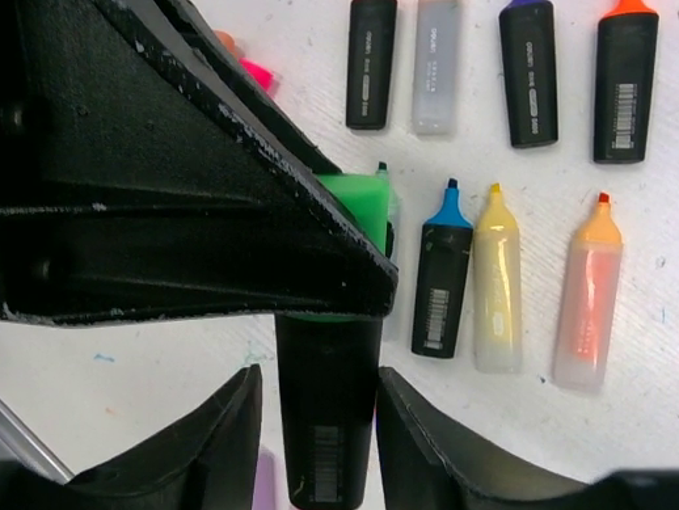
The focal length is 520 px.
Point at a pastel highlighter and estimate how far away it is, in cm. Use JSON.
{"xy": [439, 4], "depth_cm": 28.5}
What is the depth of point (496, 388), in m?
0.286
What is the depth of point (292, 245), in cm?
10.1
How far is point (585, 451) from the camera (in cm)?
27.3
